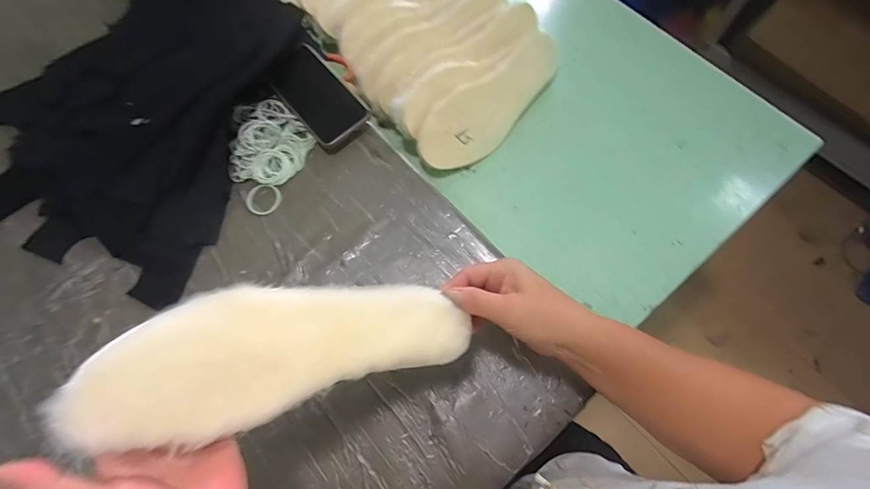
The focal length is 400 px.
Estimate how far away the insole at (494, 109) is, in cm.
57.6
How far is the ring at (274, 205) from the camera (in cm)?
51.2
